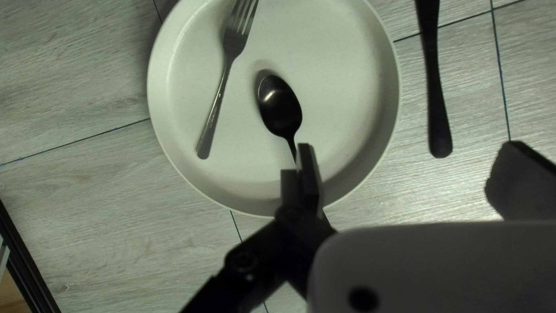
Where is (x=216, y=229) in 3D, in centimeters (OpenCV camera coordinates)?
(-7.1, 9.1, 38.2)

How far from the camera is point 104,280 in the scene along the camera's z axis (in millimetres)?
422

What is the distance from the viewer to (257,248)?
10.3cm

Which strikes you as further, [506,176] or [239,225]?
[239,225]

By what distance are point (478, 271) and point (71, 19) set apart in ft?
1.338

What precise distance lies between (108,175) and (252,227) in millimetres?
186

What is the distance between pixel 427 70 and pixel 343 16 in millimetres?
98

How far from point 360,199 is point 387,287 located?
290 millimetres

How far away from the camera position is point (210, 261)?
396 millimetres

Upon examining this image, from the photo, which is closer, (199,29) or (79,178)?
(199,29)

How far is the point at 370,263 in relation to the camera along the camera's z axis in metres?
0.075

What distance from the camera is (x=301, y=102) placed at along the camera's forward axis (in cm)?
32.8

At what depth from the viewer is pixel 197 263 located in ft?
1.308

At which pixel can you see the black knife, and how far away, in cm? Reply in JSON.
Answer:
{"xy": [437, 104], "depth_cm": 31.4}

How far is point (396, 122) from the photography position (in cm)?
30.0

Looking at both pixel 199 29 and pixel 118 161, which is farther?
pixel 118 161

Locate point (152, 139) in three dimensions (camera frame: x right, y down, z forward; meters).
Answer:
(-0.140, -0.017, 0.359)

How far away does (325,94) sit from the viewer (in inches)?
12.69
